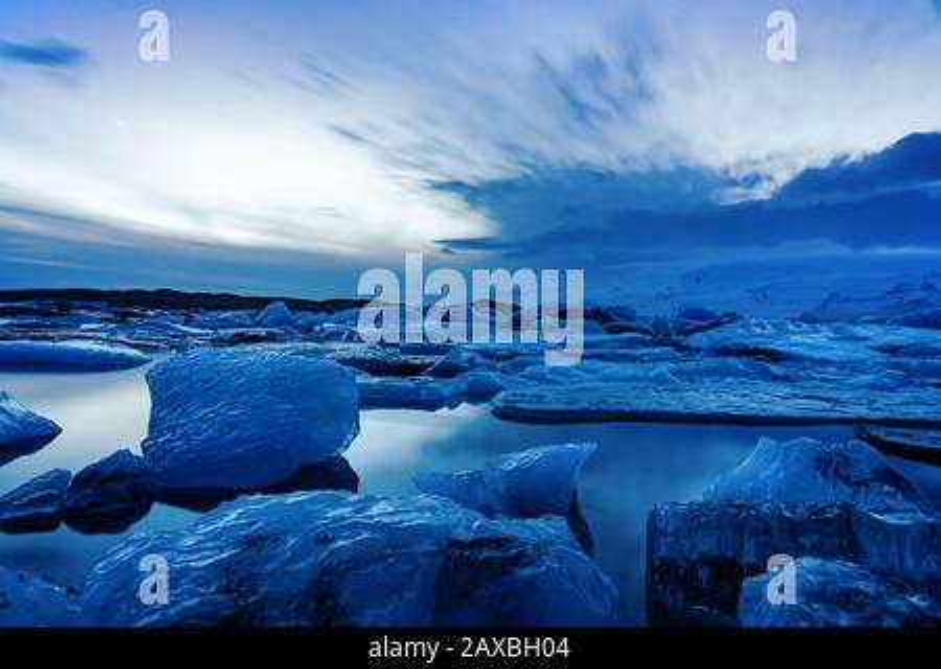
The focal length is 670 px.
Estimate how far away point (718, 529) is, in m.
1.82
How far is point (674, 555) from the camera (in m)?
1.78
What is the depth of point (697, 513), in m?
1.89
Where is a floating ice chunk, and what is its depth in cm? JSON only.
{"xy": [356, 567], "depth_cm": 156.0}
